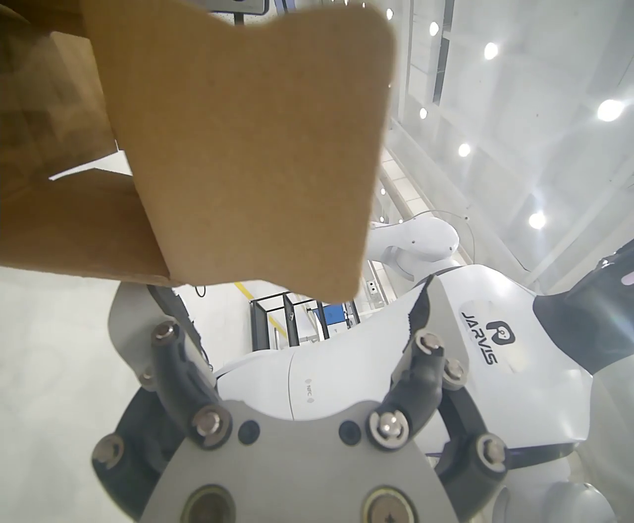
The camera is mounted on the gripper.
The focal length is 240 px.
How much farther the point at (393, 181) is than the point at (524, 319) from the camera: 5.2 m.
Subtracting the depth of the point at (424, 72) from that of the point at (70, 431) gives -3.8 m.
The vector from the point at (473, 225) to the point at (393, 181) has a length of 2.1 m.
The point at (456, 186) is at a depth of 4.3 m.
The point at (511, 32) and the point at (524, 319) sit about 4.2 m from each other.
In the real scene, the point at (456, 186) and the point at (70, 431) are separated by 5.3 m, point to point.
